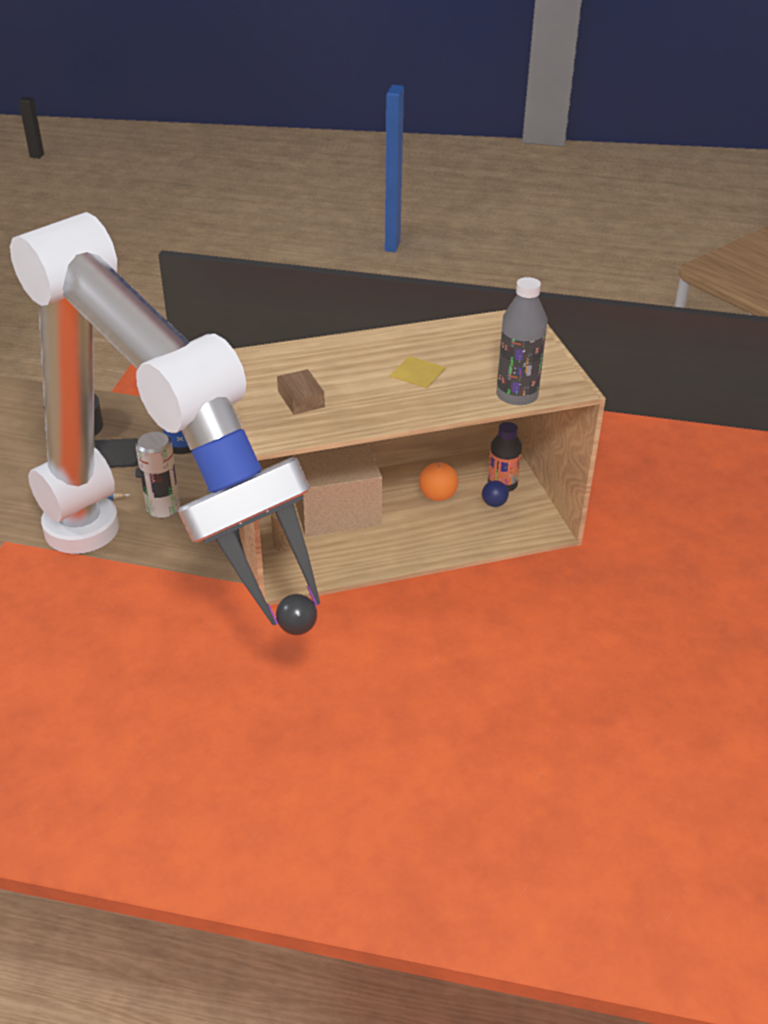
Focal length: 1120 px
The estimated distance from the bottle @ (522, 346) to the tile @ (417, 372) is 0.18m.
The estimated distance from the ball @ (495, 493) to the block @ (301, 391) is 0.39m.
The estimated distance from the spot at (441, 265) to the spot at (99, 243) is 2.66m.
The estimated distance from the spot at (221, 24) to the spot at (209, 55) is 0.14m.
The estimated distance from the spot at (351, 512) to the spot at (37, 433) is 0.60m.
